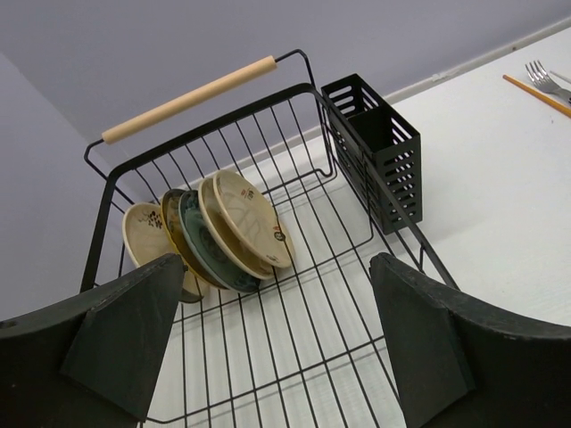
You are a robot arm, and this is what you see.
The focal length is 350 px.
which one is more distant point x=190, y=70 or point x=233, y=224 Answer: point x=190, y=70
which one is more distant point x=369, y=25 or point x=500, y=331 Answer: point x=369, y=25
which one is more distant point x=194, y=116 or point x=37, y=122 Answer: point x=194, y=116
Camera distance of point x=37, y=374 (inches)? Answer: 2.6 inches
how far is point x=194, y=116 from point x=500, y=331 in real life
Give it in inches. Answer: 24.4 inches
Give the 3D distance separating point x=369, y=25 and point x=37, y=122. Give it in inches. Answer: 20.9 inches
